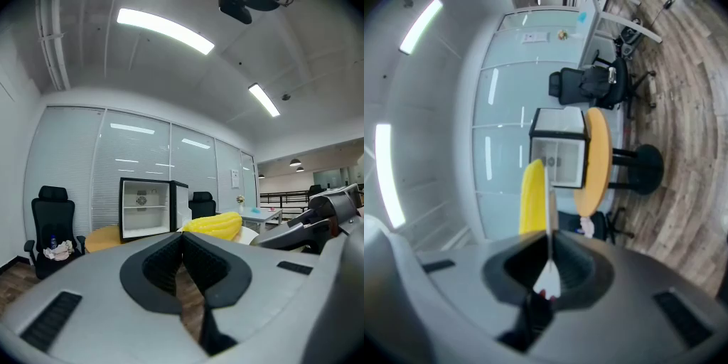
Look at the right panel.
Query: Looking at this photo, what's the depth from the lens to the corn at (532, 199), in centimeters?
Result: about 13.5 cm
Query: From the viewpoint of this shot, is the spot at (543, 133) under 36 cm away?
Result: no
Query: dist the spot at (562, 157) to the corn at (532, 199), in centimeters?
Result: about 90.1 cm
